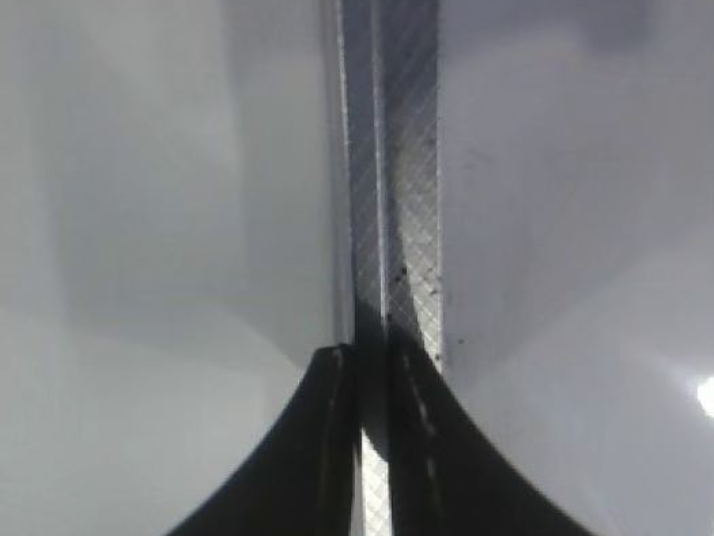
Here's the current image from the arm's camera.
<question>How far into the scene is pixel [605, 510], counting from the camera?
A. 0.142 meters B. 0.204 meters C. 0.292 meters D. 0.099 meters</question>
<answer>A.</answer>
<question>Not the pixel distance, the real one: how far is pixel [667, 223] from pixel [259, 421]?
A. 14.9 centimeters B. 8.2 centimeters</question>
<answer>B.</answer>
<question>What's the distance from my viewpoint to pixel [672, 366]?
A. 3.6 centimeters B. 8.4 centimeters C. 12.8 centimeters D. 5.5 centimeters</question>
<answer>C.</answer>
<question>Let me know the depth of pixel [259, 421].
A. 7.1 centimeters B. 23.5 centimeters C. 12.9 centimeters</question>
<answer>C.</answer>
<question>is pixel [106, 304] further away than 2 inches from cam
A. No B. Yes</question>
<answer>B.</answer>
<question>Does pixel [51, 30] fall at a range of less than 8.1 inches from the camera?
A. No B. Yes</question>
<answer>B.</answer>
